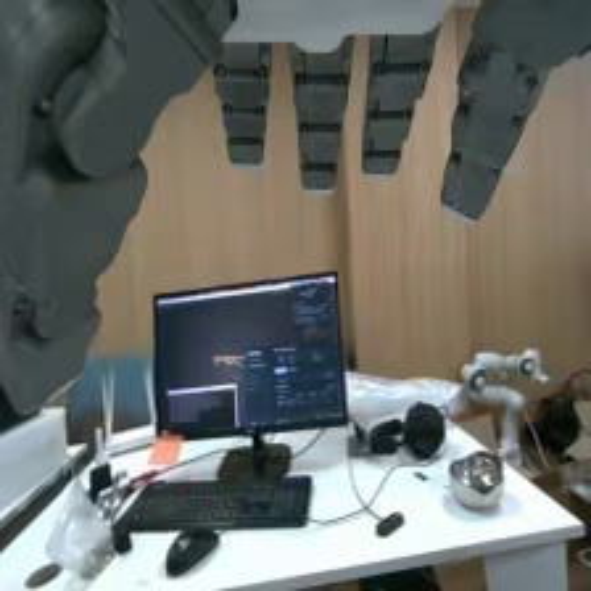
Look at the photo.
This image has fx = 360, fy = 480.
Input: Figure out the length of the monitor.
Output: 21.0 inches
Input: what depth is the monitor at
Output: 40.7 inches
